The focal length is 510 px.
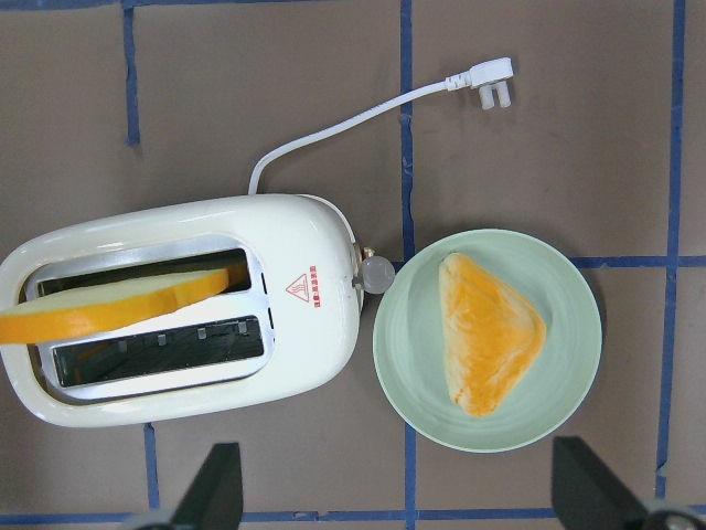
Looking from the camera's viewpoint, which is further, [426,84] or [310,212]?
[426,84]

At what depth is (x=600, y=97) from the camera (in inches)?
17.48

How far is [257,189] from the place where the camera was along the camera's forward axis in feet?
1.493

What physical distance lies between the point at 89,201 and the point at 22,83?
118 millimetres

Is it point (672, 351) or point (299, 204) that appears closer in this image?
point (299, 204)

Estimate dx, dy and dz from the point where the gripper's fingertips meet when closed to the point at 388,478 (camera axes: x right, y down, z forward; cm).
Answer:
(2.0, 14.3, 32.1)

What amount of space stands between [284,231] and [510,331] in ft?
0.711

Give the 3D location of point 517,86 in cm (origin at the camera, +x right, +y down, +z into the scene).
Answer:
(14.1, -15.4, 44.4)

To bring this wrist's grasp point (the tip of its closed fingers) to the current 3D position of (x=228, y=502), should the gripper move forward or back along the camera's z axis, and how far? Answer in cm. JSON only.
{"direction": "back", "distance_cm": 2.9}

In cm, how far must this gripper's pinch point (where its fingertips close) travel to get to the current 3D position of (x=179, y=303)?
15.4

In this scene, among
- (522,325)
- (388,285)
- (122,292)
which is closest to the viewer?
(122,292)

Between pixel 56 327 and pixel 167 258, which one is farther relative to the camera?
pixel 167 258

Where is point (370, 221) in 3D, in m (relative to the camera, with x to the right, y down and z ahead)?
(0.013, -0.039, 0.457)

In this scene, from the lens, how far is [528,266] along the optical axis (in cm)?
44.7

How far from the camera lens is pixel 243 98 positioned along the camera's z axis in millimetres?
448

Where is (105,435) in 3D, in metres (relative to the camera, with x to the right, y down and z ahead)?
(-0.235, 0.160, 0.481)

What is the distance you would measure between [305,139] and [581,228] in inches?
10.10

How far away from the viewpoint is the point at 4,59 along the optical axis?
1.468 ft

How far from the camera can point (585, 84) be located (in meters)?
0.443

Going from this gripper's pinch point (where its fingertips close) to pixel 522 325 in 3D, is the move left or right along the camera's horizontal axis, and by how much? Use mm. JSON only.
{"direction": "right", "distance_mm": 125}

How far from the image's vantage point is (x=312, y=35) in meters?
0.443

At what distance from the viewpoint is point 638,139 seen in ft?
1.466

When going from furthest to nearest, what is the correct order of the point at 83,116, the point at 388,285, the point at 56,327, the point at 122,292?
the point at 83,116 → the point at 388,285 → the point at 122,292 → the point at 56,327

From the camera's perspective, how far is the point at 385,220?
457 mm

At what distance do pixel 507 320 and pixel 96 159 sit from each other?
38.3 cm

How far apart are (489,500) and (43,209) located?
0.489m

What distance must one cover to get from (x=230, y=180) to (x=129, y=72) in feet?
0.418
